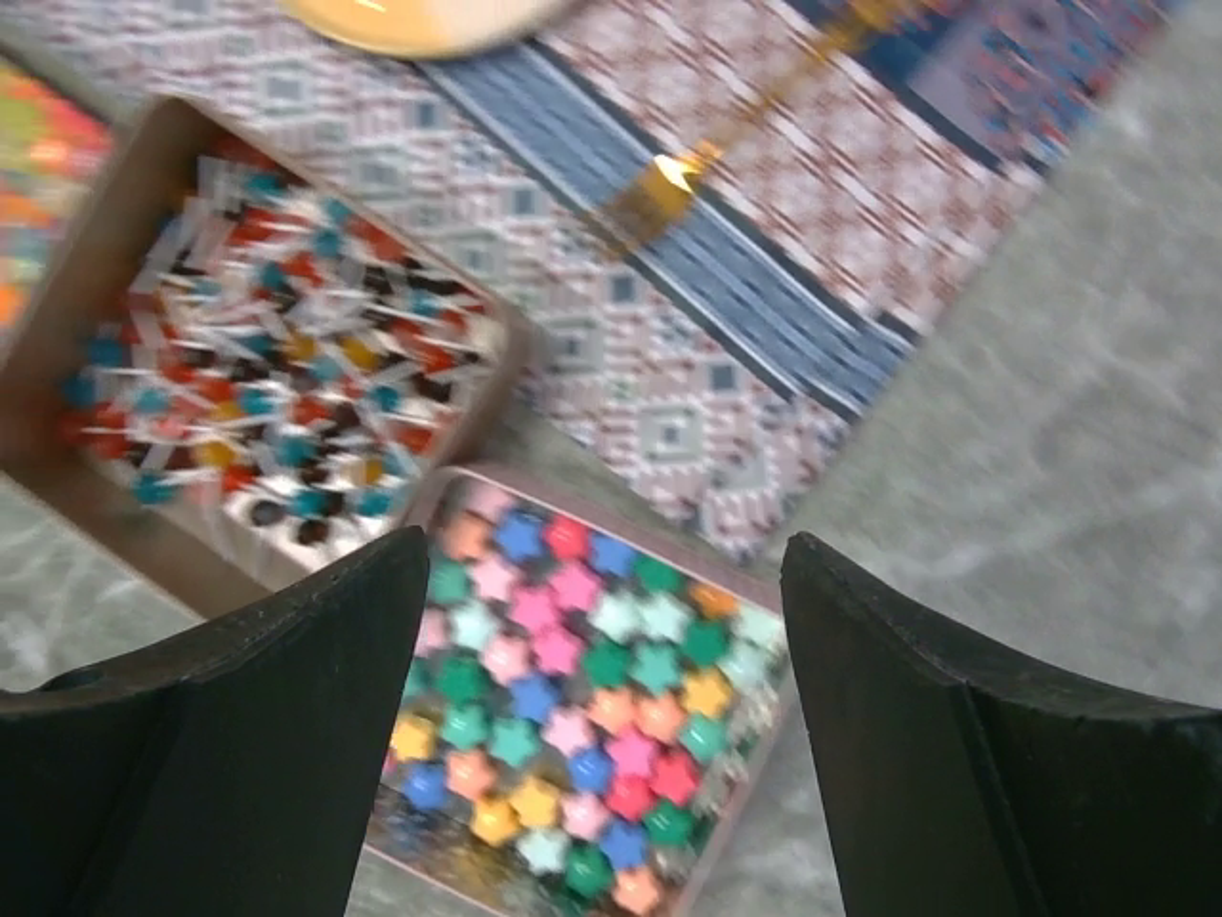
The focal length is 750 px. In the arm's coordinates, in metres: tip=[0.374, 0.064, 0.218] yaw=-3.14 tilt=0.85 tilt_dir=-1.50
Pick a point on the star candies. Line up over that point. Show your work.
Star candies: at (573, 705)
Spot straight below the gripper: (651, 481)
Gap right in the picture ≈ -0.036 m
Gap up in the picture ≈ -0.105 m
Picture right, in the arm's axes = (cos(yaw), sin(yaw)) = (cos(-3.14), sin(-3.14)) = (-1.000, -0.002)
Picture up, in the arm's axes = (-sin(yaw), cos(yaw)) = (0.002, -1.000)
Move = gap right × picture right + gap up × picture up = -0.036 × (-1.000, -0.002) + (-0.105) × (0.002, -1.000) = (0.036, 0.105) m
Target = tip + move = (0.374, 0.064) + (0.036, 0.105) = (0.410, 0.169) m
Length of the move = √(0.036² + 0.105²) = 0.111 m
Lined up before the move (within 0.02 m)? 0.111 ≥ 0.02, so no
